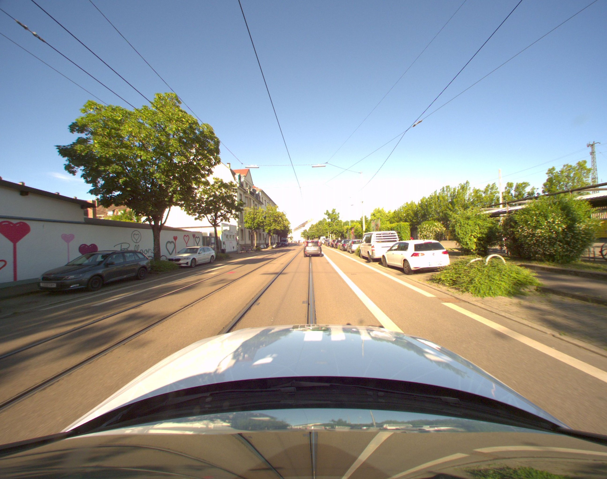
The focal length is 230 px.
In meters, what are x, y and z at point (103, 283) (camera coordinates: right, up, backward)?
(-8.22, -1.80, -9.14)

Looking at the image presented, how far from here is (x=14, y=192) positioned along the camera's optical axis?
964cm

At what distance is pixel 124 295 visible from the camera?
7.47m

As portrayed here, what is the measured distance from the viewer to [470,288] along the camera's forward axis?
6178 millimetres

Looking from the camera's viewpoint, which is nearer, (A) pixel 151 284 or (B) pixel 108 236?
(A) pixel 151 284

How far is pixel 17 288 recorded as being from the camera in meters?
9.06

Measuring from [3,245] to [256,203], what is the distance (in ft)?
144

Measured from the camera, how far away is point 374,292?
21.9ft

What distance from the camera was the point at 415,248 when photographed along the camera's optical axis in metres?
9.52

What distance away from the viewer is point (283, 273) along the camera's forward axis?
10619 mm

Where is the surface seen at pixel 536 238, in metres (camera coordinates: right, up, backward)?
(8.34, -0.02, -8.27)

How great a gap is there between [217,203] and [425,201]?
44.9 m

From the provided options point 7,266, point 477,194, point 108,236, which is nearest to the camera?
point 7,266

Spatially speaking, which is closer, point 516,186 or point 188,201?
point 188,201

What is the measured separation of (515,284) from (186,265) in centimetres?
1692

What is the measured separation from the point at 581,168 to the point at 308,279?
3135cm

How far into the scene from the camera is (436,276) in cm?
755

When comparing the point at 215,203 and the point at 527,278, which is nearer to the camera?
the point at 527,278

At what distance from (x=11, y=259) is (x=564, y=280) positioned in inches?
759

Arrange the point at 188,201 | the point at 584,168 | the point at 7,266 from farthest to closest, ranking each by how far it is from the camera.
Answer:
the point at 584,168 > the point at 188,201 > the point at 7,266

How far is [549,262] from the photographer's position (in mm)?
8121

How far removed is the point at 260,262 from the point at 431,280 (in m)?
11.9

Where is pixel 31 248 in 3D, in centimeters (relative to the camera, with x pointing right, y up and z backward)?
(-1198, -46, -987)
